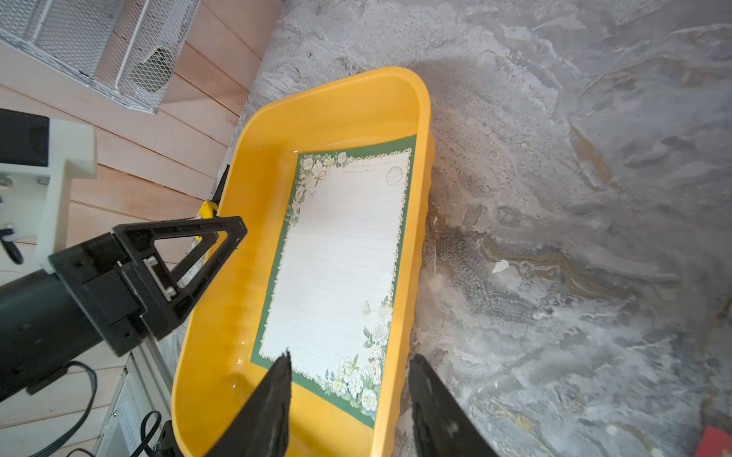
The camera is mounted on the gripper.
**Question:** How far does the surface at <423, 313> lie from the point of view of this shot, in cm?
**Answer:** 22.1 centimetres.

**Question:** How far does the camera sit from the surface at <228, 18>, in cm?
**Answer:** 47.2 centimetres.

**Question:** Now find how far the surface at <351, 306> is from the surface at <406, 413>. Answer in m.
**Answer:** 0.094 metres.

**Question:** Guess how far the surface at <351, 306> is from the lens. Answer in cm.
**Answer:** 25.4 centimetres.

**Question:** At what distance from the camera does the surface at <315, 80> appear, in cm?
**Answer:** 38.8 centimetres.

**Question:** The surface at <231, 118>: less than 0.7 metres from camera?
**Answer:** Yes.

